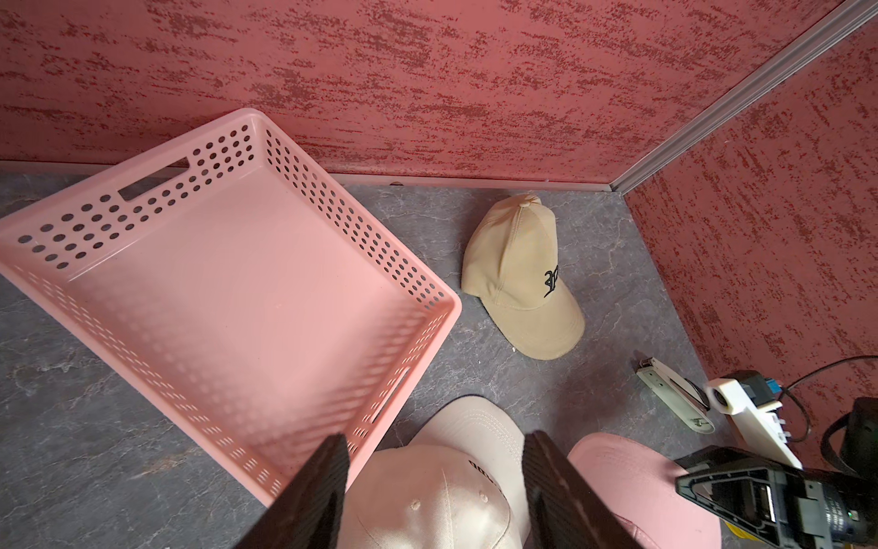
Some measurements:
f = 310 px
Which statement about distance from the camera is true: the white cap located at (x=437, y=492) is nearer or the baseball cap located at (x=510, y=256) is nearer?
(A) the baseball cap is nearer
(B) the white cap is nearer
B

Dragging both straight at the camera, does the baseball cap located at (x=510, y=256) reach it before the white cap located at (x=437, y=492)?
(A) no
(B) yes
A

